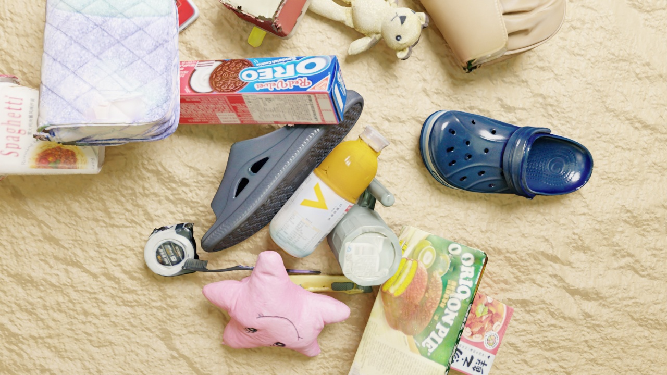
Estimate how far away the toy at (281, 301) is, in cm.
63.9
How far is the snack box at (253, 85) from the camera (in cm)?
54.7
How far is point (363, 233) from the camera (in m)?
0.579
